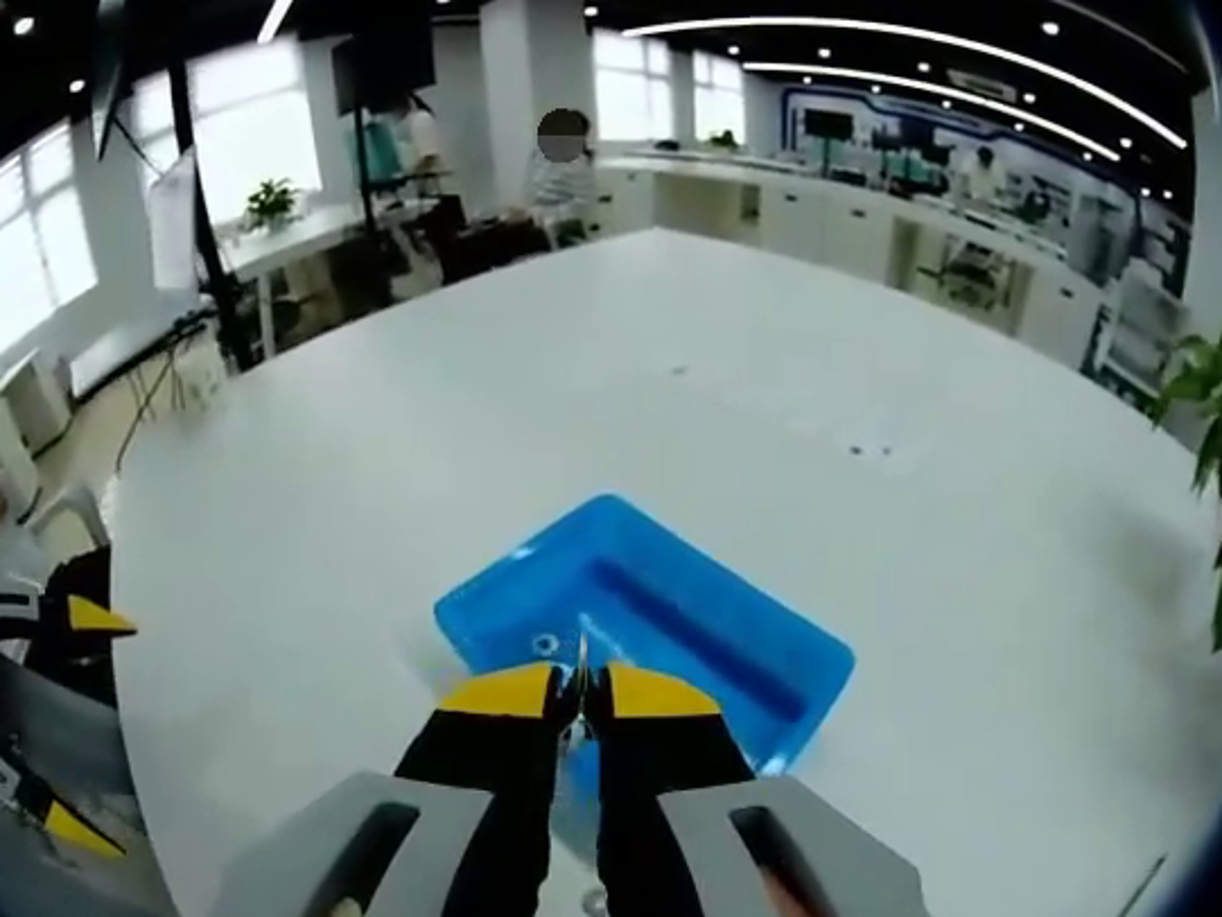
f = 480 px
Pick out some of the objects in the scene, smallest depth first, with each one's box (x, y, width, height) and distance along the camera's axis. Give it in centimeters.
1. blue plastic tray: [434, 495, 420, 277]; 26.7 cm
2. black monitor: [332, 18, 104, 97]; 123.2 cm
3. white cabinet: [822, 190, 72, 95]; 192.7 cm
4. white cabinet: [759, 185, 65, 77]; 220.2 cm
5. green potted plant: [244, 178, 54, 52]; 225.8 cm
6. white cabinet: [596, 169, 61, 66]; 294.2 cm
7. black monitor: [899, 115, 36, 36]; 349.7 cm
8. black monitor: [802, 108, 52, 32]; 378.5 cm

